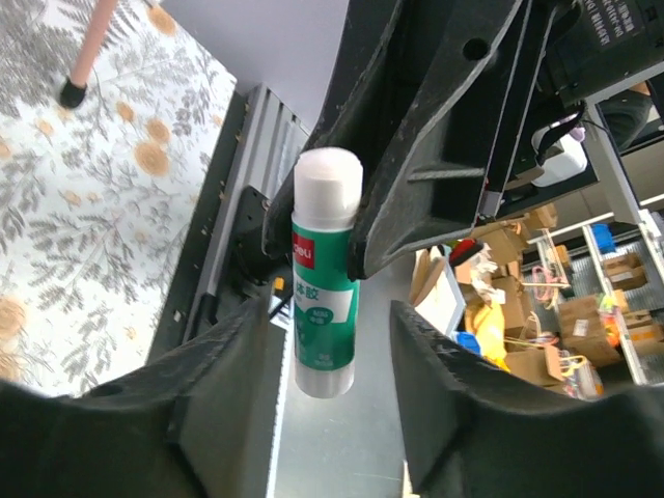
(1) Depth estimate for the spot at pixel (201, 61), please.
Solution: About 60.4 cm.
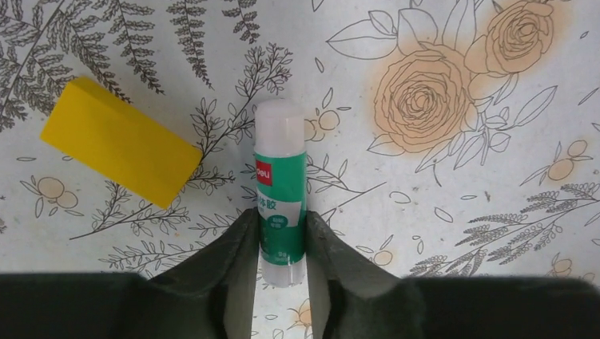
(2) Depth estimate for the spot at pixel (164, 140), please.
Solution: About 12.3 cm.
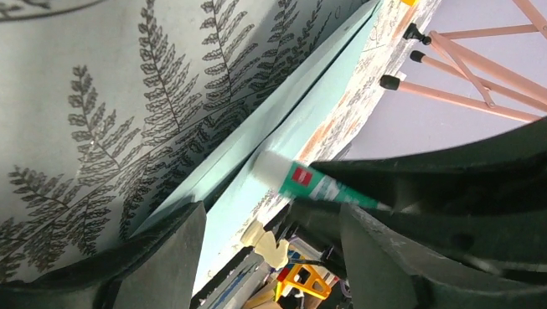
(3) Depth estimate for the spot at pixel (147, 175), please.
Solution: About 10.2 cm.
